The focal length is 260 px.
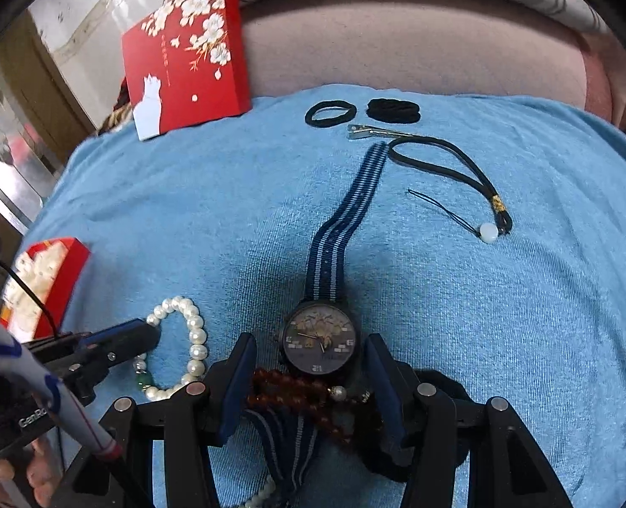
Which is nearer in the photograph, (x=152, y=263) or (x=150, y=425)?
(x=150, y=425)

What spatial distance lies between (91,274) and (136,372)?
0.478ft

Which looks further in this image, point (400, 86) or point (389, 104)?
point (400, 86)

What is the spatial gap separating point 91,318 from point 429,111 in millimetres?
391

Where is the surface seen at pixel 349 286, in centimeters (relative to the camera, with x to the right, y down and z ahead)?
(2.0, 1.7, 13.6)

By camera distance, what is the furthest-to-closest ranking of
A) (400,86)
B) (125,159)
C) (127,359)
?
(125,159), (400,86), (127,359)

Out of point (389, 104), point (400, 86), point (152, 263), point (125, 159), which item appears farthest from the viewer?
point (125, 159)

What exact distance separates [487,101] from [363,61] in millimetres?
183

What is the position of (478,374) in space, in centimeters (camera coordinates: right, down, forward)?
(7.9, 5.6, 9.4)

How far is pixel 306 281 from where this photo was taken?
0.141m

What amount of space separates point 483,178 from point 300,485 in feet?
0.722

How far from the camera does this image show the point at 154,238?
193mm

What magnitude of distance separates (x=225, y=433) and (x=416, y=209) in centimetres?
15.6

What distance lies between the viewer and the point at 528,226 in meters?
0.126

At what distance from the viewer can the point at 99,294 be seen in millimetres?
176

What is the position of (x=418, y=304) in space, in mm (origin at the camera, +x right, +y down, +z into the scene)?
(54, 25, 122)

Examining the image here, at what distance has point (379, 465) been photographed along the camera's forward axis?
0.270ft

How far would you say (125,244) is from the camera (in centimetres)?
20.1

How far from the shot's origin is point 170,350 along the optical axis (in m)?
0.134

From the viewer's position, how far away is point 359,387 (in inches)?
4.13

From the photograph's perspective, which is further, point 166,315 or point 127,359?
point 166,315

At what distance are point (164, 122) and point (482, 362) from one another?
489 millimetres

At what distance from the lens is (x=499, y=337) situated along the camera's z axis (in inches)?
3.95
